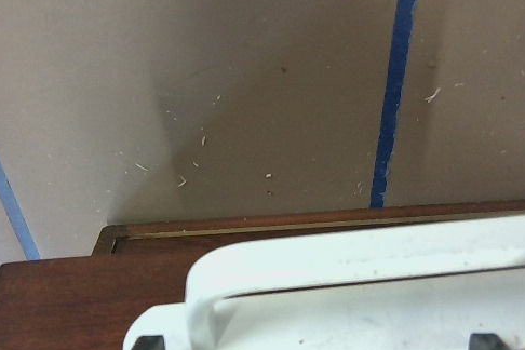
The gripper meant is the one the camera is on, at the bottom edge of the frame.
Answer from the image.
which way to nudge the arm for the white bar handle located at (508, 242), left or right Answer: Right
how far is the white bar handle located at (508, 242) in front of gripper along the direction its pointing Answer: ~0.7 centimetres
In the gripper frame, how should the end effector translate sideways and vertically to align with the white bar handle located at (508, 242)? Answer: 6.0 centimetres right, 2.9 centimetres up
